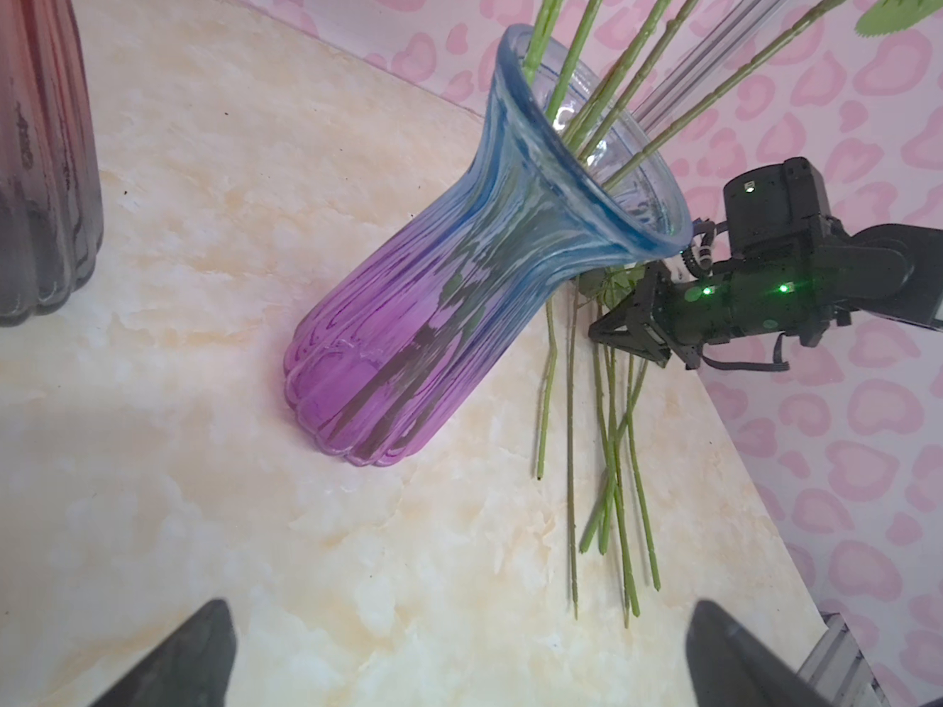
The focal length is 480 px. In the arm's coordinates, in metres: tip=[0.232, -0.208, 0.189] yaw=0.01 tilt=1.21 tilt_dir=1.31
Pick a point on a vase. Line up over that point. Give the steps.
Vase: pixel (410, 330)
Going straight down, the gripper lands at: (207, 699)
Error right in the image ~ 0.024 m
Error up in the image ~ 0.133 m
Image right, in the arm's axes = (cos(yaw), sin(yaw)) = (cos(0.01), sin(0.01)) = (1.000, 0.010)
Image up, in the arm's axes = (-sin(yaw), cos(yaw)) = (-0.010, 1.000)
Move = error right * image right + error up * image up = 0.024 * (1.000, 0.010) + 0.133 * (-0.010, 1.000) = (0.023, 0.133) m
Goal = tip + move = (0.232, -0.208) + (0.023, 0.133) = (0.255, -0.075) m
Length of the move = sqrt(0.023**2 + 0.133**2) = 0.135 m
Already lined up (within 0.02 m)? 0.135 >= 0.02, so no
